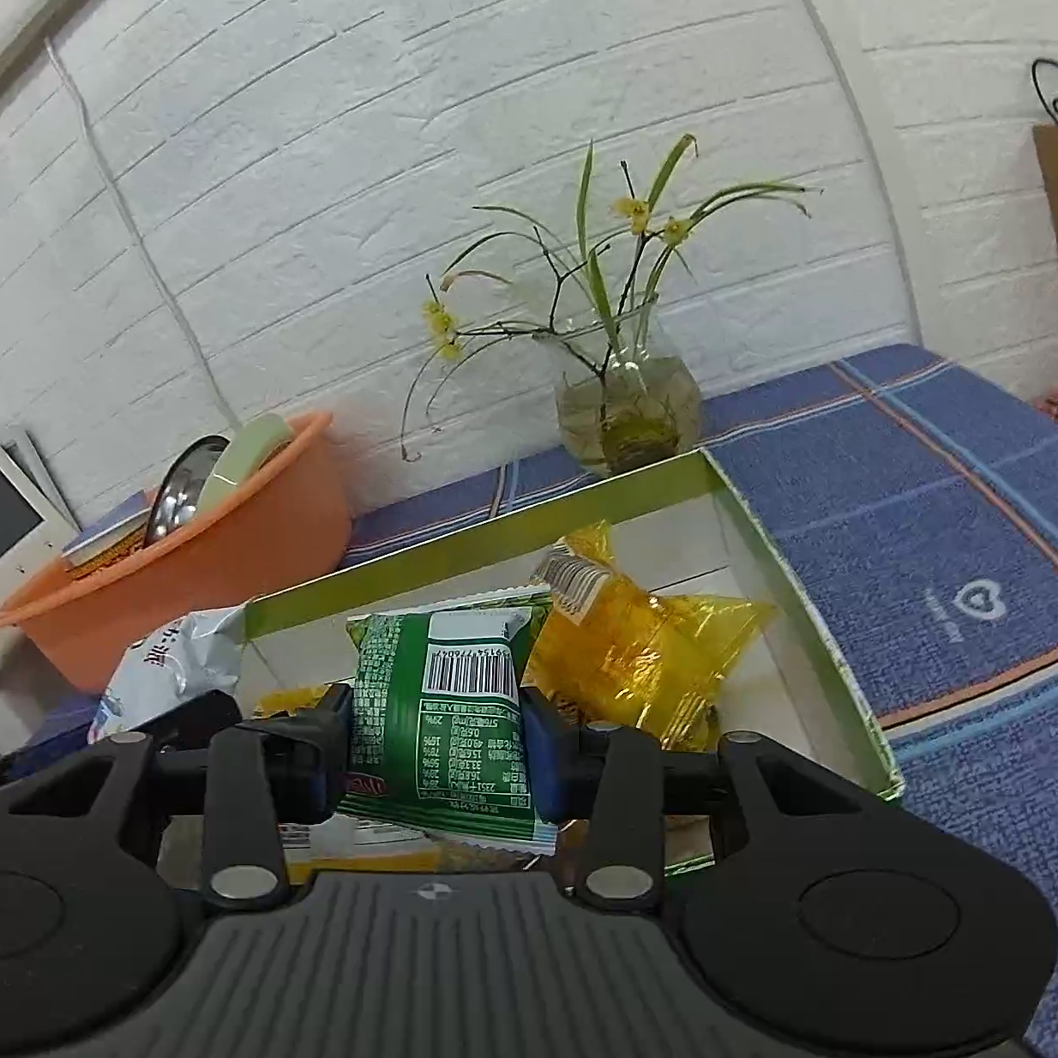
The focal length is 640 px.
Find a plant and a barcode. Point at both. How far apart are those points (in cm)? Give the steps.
Plant: pixel (627, 302), depth ≈ 42.3 cm
Barcode: pixel (455, 670), depth ≈ 12.6 cm
Offset across the image ≈ 23.8 cm
Depth offset = 42.3 − 12.6 = 29.7 cm
Straight-line distance = √(offset across the image² + depth offset²) = √(23.8² + 29.7²) = 38.1 cm
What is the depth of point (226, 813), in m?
0.068
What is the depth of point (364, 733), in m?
0.125
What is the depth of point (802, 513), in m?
0.320
